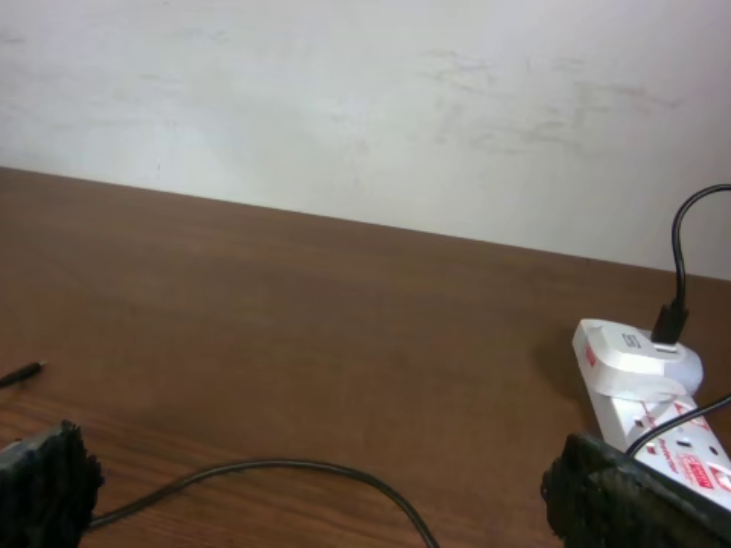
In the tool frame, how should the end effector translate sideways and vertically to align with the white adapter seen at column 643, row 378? right: 20.8 centimetres, down: 12.7 centimetres
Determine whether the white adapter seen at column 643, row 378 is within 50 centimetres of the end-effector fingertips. yes
